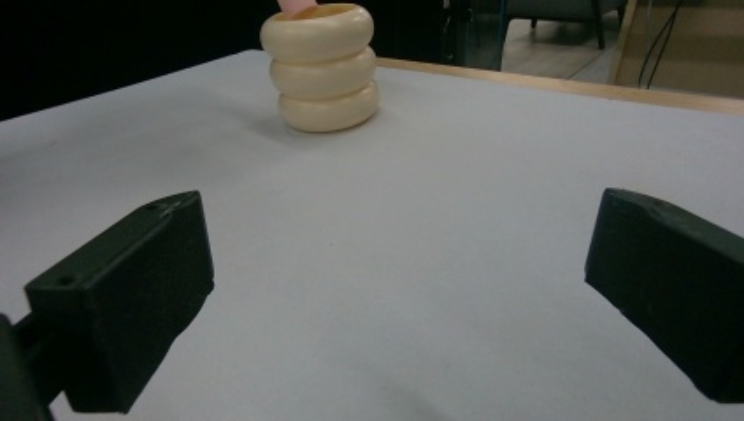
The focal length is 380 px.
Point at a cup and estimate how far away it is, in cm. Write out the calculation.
Pixel: (323, 69)
Opposite edges: (271, 70), (374, 63)
Apparent size = sqrt((374 - 271)**2 + (70 - 63)**2) = 103 px
Actual size ~ 9.4 cm
Depth = focal length * actual size / apparent size = 380 * 9.4 / 103 = 34.7 cm
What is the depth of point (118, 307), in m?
0.062
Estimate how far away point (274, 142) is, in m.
0.359
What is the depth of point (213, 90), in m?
0.520
